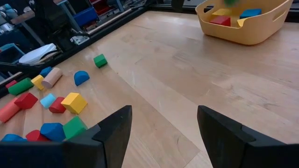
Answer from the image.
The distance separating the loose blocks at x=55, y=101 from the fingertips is 30.9 cm.
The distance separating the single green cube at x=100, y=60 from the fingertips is 34.0 cm.
